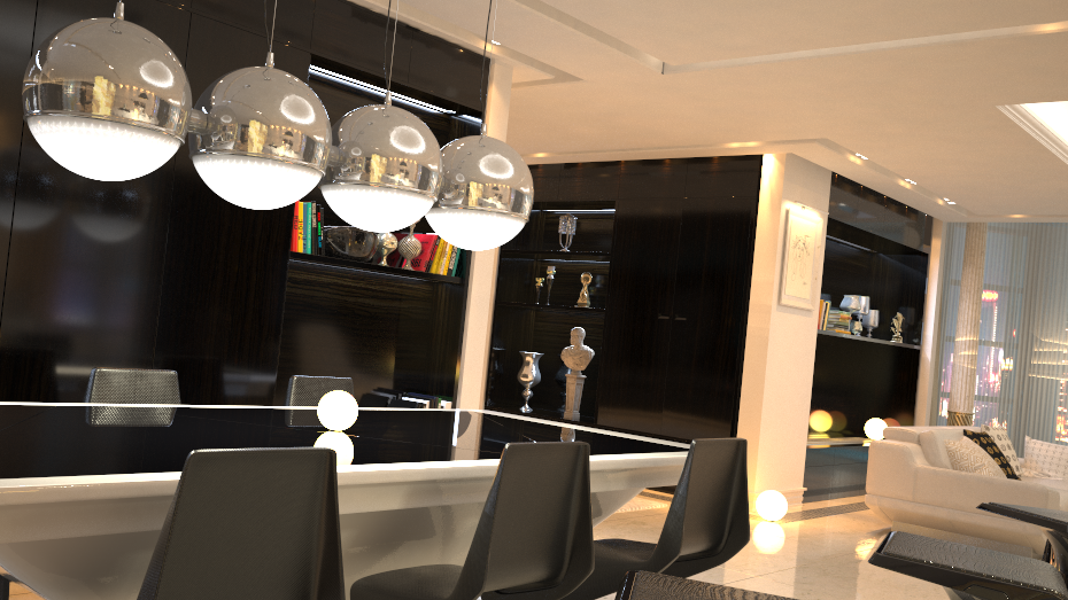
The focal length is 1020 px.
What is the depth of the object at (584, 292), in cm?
889.9
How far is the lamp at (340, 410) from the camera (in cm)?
317.2
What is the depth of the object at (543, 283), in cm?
915.8
